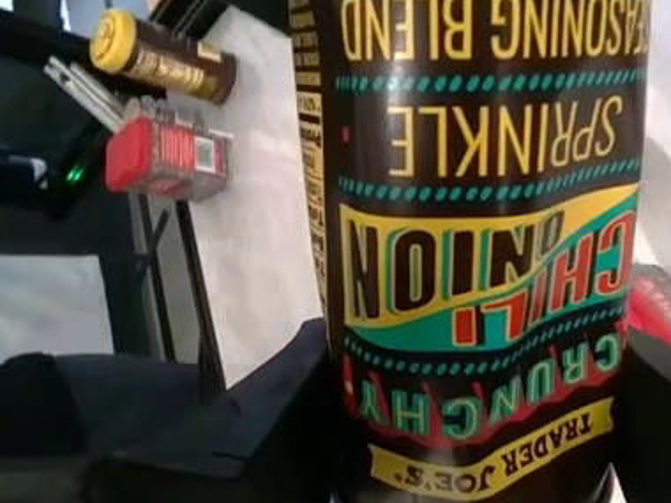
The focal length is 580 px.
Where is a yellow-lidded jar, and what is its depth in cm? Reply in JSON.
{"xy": [472, 191], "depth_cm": 6.8}
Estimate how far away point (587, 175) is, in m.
0.072
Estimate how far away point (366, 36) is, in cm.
6.5
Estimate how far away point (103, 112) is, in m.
0.552
